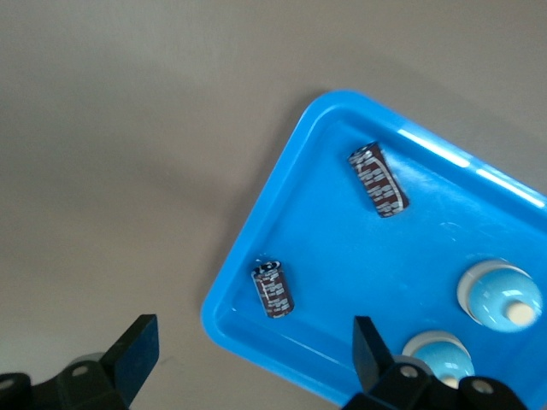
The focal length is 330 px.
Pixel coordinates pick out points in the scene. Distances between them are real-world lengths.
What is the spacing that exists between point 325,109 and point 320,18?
0.082m

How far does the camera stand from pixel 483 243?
0.309 metres

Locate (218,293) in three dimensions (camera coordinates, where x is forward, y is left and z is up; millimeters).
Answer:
(305, 53, -78)

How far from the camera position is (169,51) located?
28.9cm

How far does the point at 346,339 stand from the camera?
13.47 inches

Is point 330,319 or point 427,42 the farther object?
point 330,319

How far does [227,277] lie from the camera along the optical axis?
0.300m

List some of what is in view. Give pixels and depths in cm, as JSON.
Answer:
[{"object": "bells", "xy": [501, 295], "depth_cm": 28.2}]

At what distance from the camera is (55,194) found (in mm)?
326

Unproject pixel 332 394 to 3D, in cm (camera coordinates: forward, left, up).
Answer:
(32.8, -5.6, -18.5)

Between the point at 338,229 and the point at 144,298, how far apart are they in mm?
214

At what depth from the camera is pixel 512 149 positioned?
0.291m

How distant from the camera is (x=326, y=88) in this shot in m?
0.289

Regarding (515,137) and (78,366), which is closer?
(78,366)

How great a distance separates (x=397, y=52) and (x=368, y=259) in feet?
0.611

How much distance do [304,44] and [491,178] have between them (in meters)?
0.190

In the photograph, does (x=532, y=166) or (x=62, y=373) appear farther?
(x=532, y=166)

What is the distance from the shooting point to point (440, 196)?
0.990 ft
